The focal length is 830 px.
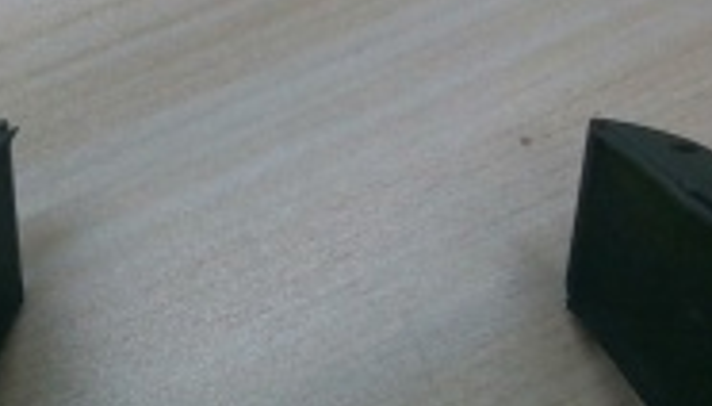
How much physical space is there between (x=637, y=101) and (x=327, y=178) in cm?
4.9

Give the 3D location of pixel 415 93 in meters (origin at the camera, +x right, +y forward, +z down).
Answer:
(0.008, 0.124, -0.016)

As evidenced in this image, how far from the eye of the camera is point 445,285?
11.3 cm

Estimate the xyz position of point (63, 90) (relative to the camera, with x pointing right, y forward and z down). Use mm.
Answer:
(-43, 115, -16)

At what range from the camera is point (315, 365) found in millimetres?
106

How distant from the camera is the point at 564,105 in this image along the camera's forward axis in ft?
0.417

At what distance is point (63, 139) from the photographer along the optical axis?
112 mm

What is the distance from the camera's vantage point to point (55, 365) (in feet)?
0.329

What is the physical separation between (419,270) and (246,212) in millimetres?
24

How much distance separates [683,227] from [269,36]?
0.221 feet

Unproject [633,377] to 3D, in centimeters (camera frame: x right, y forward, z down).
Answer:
(2.7, 9.0, 1.7)

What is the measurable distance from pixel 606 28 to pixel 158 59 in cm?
7.0

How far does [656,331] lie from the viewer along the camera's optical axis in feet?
0.279

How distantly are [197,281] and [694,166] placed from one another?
0.059 meters

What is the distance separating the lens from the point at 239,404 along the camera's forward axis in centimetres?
10.2

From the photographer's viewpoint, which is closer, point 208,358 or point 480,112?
point 208,358

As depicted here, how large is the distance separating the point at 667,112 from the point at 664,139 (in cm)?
4.3

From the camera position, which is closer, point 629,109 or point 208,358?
point 208,358

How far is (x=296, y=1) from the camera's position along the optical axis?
5.03 inches

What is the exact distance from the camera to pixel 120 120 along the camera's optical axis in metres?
0.115

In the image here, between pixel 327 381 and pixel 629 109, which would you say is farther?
pixel 629 109
